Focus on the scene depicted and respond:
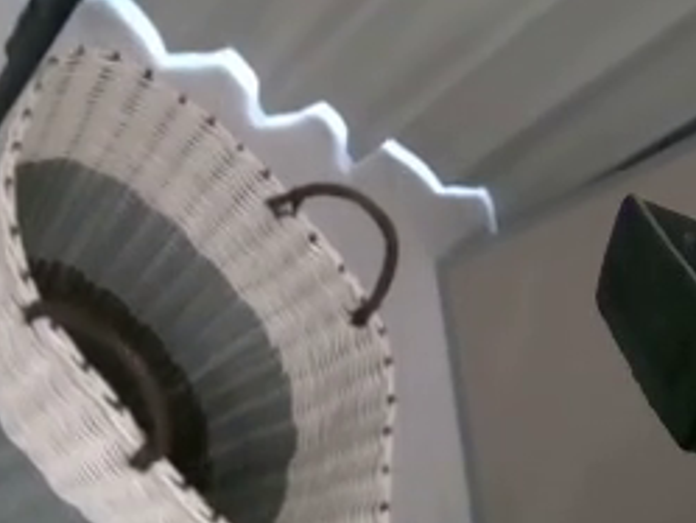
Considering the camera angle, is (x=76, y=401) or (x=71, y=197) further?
(x=71, y=197)

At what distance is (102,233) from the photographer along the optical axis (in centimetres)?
96.0

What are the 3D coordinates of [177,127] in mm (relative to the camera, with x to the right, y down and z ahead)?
(-166, -130, 853)

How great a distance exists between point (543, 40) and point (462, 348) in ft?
1.73

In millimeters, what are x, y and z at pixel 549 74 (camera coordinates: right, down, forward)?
(331, -320, 1601)

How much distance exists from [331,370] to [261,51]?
78.5 centimetres

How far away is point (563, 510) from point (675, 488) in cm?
16.8

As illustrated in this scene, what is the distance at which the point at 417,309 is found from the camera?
1625mm

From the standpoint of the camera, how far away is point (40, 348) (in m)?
0.62

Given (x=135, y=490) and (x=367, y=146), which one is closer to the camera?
(x=135, y=490)

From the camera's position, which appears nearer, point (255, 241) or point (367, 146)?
point (255, 241)

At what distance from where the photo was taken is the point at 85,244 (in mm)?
977

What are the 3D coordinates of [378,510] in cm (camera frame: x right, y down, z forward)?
(2.2, 20.7, 76.9)

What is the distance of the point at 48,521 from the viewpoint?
2.410 feet

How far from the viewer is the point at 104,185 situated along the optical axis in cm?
91.6

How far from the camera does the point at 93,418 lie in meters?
0.63

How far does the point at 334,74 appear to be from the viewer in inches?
61.41

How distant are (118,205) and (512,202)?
3.500ft

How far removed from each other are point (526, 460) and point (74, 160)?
34.98 inches

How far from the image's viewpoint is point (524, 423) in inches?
58.35

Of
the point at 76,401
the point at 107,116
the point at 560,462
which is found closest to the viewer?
the point at 76,401

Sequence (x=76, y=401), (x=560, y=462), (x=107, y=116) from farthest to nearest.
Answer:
(x=560, y=462) → (x=107, y=116) → (x=76, y=401)

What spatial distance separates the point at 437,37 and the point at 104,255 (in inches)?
29.66
